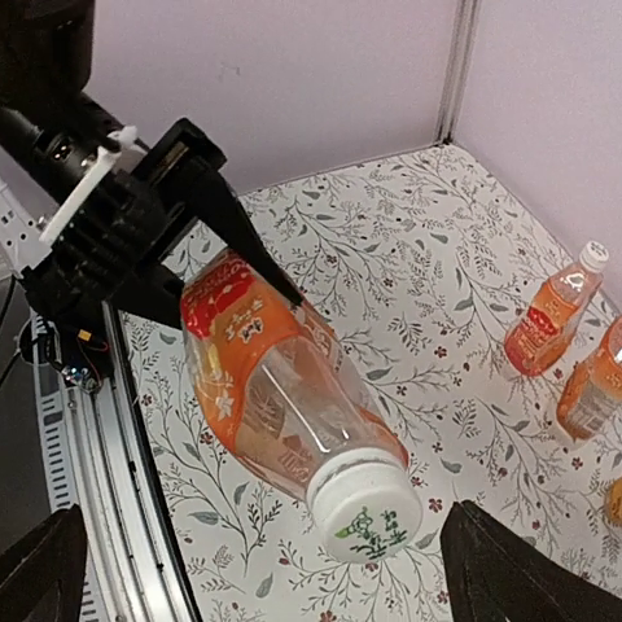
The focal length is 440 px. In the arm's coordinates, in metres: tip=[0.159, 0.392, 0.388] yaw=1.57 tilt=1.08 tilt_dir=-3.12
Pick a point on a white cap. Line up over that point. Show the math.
White cap: at (364, 504)
Going straight down, the gripper lands at: (286, 579)
Offset right in the picture ≈ 0.025 m
Offset up in the picture ≈ 0.007 m
Picture right, in the arm's axes = (cos(yaw), sin(yaw)) = (cos(1.57), sin(1.57)) = (0.001, 1.000)
Picture up, in the arm's axes = (-sin(yaw), cos(yaw)) = (-1.000, 0.001)
Move = offset right * picture right + offset up * picture up = 0.025 * (0.001, 1.000) + 0.007 * (-1.000, 0.001) = (-0.007, 0.025) m
New position = tip + move = (0.159, 0.392) + (-0.007, 0.025) = (0.152, 0.417) m
Distance to move = sqrt((-0.007)^2 + 0.025^2) = 0.026 m
Lined up to begin with (within 0.02 m)? 0.026 >= 0.02, so no
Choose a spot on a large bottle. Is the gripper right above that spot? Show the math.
Large bottle: at (603, 381)
Going straight down, the gripper lands at: (286, 579)
Offset right in the picture ≈ 0.342 m
Offset up in the picture ≈ 0.134 m
Picture right, in the arm's axes = (cos(yaw), sin(yaw)) = (cos(1.57), sin(1.57)) = (0.001, 1.000)
Picture up, in the arm's axes = (-sin(yaw), cos(yaw)) = (-1.000, 0.001)
Move = offset right * picture right + offset up * picture up = 0.342 * (0.001, 1.000) + 0.134 * (-1.000, 0.001) = (-0.134, 0.342) m
New position = tip + move = (0.159, 0.392) + (-0.134, 0.342) = (0.025, 0.734) m
Distance to move = sqrt((-0.134)^2 + 0.342^2) = 0.367 m
Lined up (within 0.02 m)? 0.367 >= 0.02, so no
